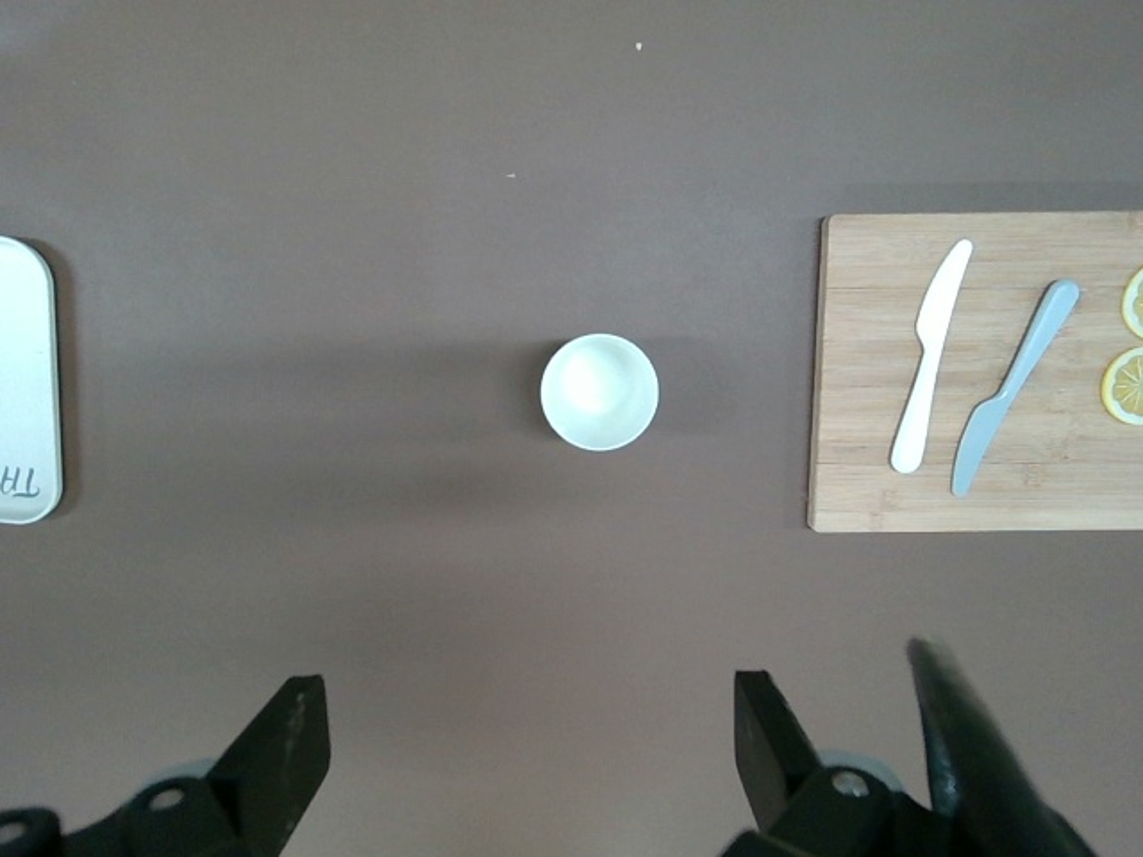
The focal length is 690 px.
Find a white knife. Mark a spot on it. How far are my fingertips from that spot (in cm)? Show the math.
Where the fingertips would meet: pixel (530, 682), depth ≈ 16.4 cm
White knife: pixel (934, 316), depth ≈ 50.2 cm
Ahead = object depth - fingertip depth = 50.2 - 16.4 = 33.8 cm
Right of the fingertips ≈ 27.3 cm
Down from the fingertips ≈ -14.3 cm
Straight-line distance = √(ahead² + right² + down²) = √(33.8² + 27.3² + (-14.3)²) = 45.7 cm
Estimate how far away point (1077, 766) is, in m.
0.583
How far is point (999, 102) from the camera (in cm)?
49.1
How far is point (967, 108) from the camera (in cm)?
49.2
